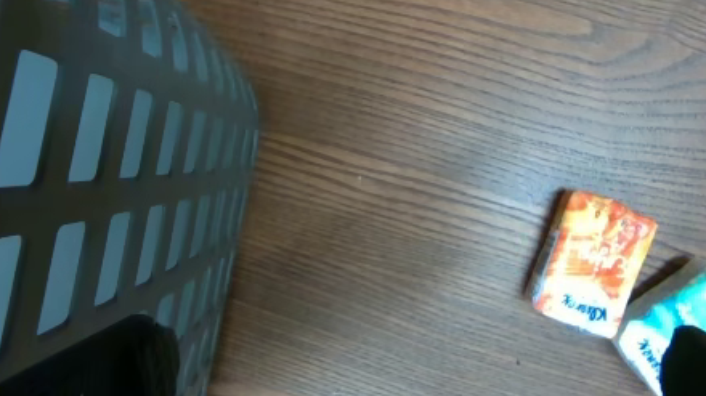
need width of the orange pack
Report lengths in millimeters. No need to be exact.
54

Give me the range from the camera to the orange pack. Report lengths in millimeters. No need to be exact.
305

What is the real-world size of the orange pack at its longest (millimeters)? No need to be exact.
77

Find the distance between the orange pack seen at (602, 234) and the black slotted basket seen at (79, 114). Report lengths in millimeters. No need to be exact.
269

